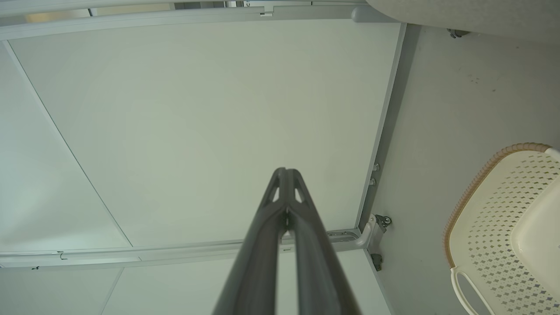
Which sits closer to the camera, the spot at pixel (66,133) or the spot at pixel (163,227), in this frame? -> spot at pixel (66,133)
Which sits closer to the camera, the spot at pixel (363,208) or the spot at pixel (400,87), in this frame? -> spot at pixel (400,87)
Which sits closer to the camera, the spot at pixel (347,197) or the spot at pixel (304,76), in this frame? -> spot at pixel (304,76)
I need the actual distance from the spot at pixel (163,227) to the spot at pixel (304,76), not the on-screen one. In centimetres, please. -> 94.1
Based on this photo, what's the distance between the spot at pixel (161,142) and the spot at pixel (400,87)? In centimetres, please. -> 89.9
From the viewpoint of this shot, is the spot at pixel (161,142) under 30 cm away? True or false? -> false
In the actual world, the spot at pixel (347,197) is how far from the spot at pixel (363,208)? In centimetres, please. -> 18.6
